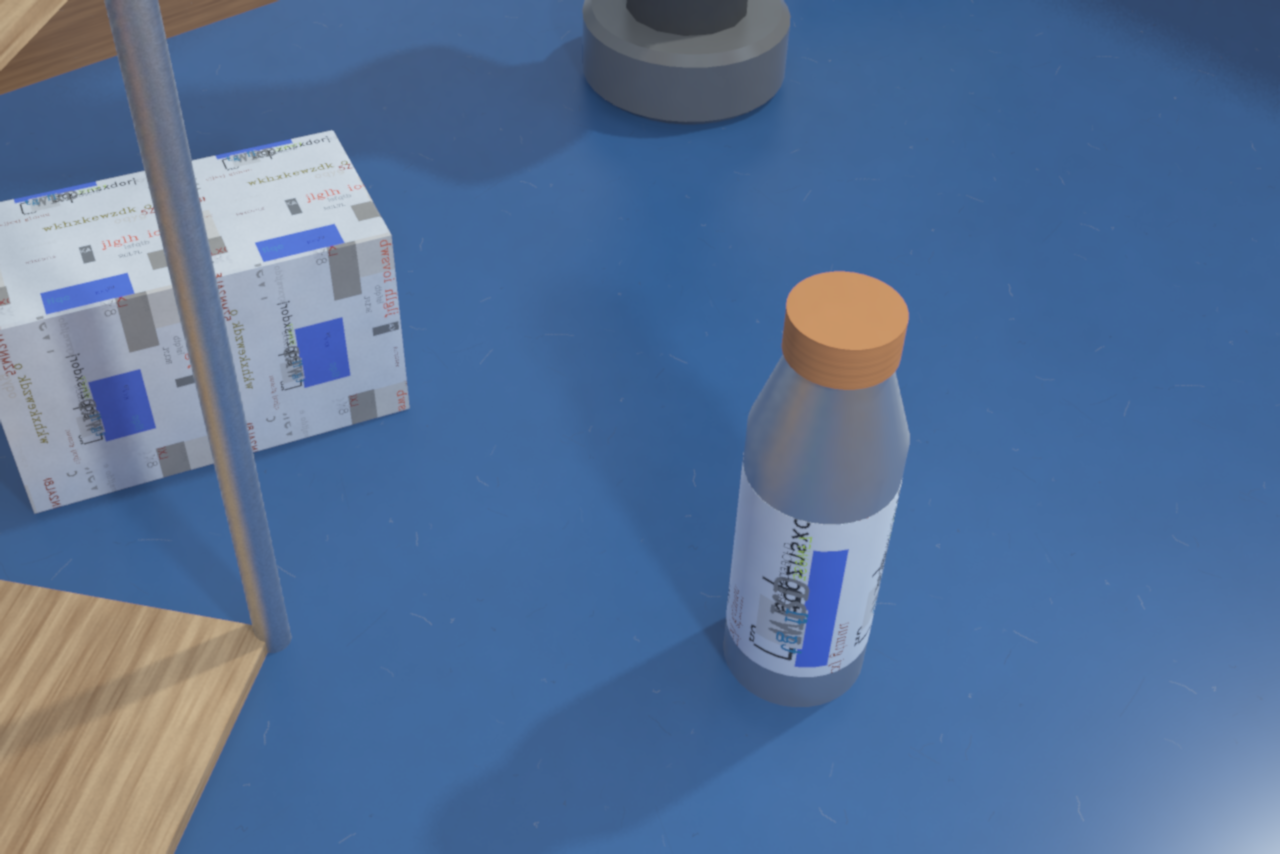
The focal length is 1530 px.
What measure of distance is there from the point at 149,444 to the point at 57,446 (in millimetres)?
29

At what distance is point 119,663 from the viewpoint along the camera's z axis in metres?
0.452

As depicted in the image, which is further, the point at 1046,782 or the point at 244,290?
the point at 244,290

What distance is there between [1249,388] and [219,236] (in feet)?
1.210

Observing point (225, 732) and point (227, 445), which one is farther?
point (225, 732)

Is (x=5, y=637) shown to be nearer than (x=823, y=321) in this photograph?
No

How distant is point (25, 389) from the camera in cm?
46.7

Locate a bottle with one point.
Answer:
(818, 493)

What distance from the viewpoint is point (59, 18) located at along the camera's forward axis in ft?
6.673

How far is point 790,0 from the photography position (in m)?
0.760

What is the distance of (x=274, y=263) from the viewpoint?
475mm

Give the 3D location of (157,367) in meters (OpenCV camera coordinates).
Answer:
(-0.152, -0.019, 0.482)

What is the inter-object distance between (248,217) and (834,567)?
0.222 meters

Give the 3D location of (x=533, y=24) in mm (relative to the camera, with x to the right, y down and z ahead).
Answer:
(-51, -194, 736)

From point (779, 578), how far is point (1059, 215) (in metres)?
0.289

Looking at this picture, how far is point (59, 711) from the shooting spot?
439 millimetres

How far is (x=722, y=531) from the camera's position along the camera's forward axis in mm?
504

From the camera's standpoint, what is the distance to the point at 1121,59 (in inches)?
28.66
